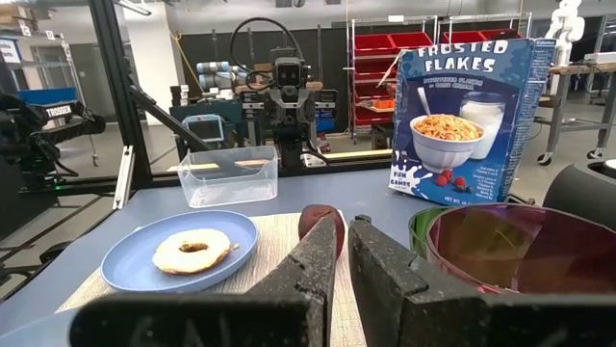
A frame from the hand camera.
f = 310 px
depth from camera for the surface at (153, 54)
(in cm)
Somewhere near 469.8 centimetres.
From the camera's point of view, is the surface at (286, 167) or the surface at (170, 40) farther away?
It's the surface at (170, 40).
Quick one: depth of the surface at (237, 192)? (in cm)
Looks like 61.3 centimetres.
